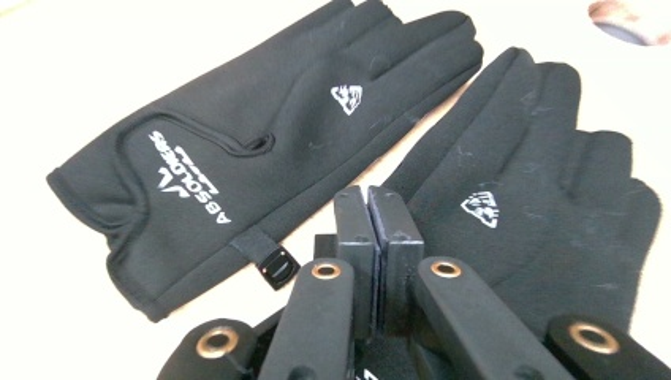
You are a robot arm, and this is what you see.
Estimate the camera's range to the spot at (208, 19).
The depth is 21 centimetres.
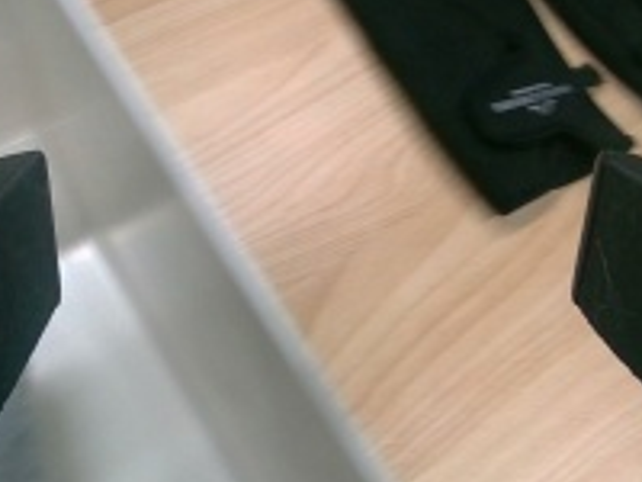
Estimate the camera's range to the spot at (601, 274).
The depth is 10 centimetres.
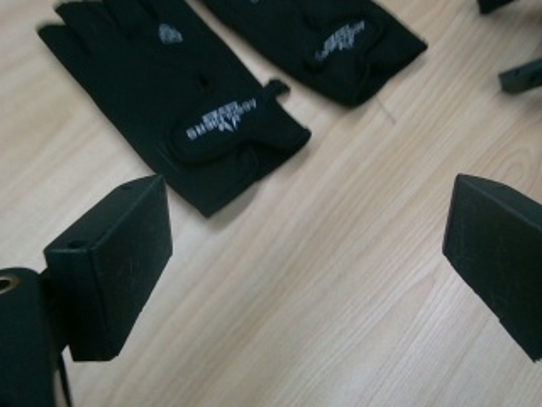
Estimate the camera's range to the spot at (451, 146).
The depth is 25 centimetres.
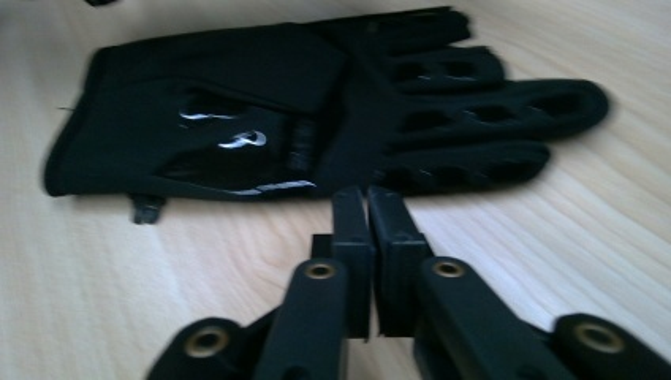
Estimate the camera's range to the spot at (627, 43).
The depth is 15 centimetres.
